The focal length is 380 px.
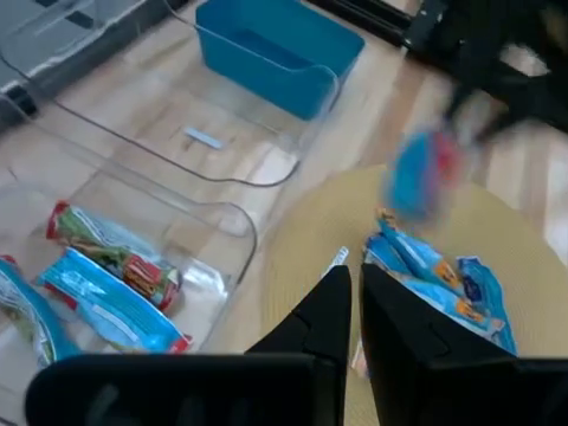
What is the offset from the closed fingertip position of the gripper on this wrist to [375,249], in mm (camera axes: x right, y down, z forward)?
(71, 16, 269)

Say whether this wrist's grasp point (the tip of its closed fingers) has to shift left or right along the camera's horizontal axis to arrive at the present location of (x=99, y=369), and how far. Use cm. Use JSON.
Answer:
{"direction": "left", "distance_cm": 3.7}

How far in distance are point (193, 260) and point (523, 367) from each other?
1.150ft

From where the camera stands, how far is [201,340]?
33.0cm

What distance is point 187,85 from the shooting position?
0.483 m

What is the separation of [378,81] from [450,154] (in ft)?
1.488

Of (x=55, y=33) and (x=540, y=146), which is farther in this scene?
(x=540, y=146)

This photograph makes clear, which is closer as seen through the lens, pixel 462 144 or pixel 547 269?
pixel 462 144

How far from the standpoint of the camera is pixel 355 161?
0.468m

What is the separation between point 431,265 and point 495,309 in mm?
80

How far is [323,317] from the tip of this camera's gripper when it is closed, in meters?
0.039

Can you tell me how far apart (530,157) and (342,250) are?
35.7 centimetres

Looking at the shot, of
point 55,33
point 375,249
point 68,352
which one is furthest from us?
point 55,33

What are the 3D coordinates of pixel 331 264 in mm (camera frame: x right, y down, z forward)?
(49, 52, 387)

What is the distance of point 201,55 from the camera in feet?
1.650

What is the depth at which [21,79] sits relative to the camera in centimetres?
42.3

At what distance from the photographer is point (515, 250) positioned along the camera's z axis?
43.6 cm

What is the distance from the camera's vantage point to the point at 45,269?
1.112ft

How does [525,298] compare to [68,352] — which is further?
[525,298]

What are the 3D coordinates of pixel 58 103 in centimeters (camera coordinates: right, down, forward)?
(-23.9, -11.7, 43.2)

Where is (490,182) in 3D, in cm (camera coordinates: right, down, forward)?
(27.9, -4.1, 49.1)

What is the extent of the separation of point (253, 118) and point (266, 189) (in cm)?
10.5

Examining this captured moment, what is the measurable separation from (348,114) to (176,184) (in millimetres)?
244

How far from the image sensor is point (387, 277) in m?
0.093

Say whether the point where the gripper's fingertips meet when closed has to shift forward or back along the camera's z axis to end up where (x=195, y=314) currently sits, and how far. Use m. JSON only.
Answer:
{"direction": "forward", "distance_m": 0.233}

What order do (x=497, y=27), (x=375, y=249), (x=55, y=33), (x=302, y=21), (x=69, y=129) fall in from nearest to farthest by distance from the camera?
(x=497, y=27) < (x=375, y=249) < (x=69, y=129) < (x=55, y=33) < (x=302, y=21)

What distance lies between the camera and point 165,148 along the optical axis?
0.428 metres
